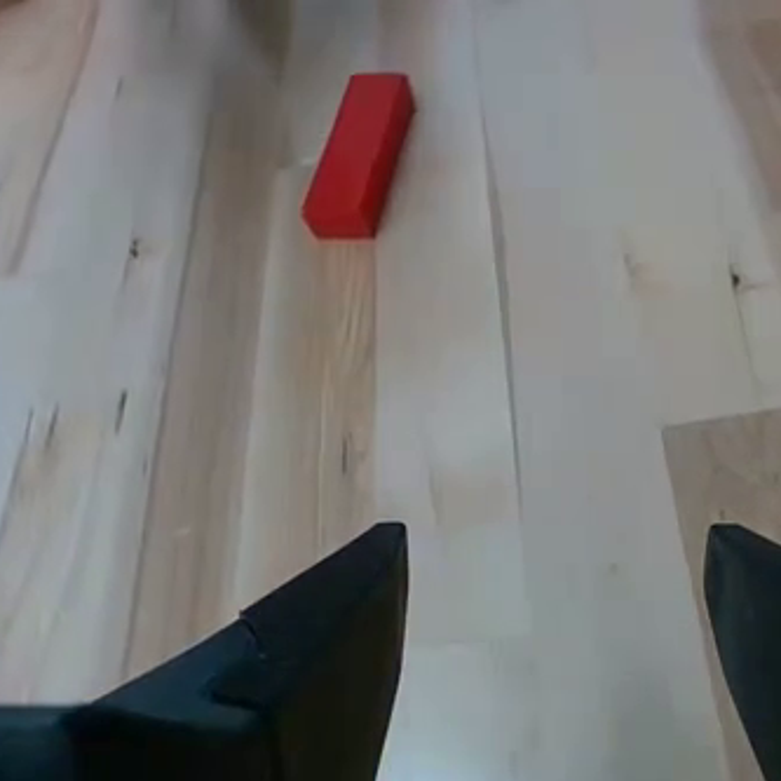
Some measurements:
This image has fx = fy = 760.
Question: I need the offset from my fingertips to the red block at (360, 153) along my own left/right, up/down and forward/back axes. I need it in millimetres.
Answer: 61 to the left, 56 up, 206 forward

